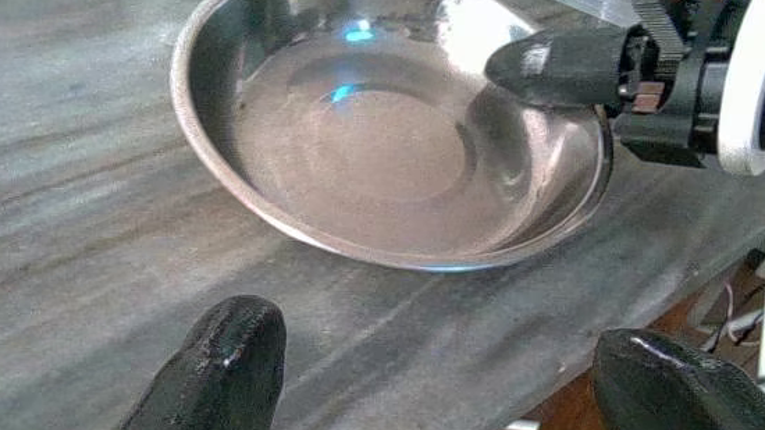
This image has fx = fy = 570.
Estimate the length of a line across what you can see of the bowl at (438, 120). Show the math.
Real size: about 16.7 cm
Opposite edges: (180, 120), (604, 120)
Apparent size = 604 - 180 = 424 px
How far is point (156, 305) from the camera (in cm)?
17.7
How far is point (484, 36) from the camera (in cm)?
26.6
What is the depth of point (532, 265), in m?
0.208
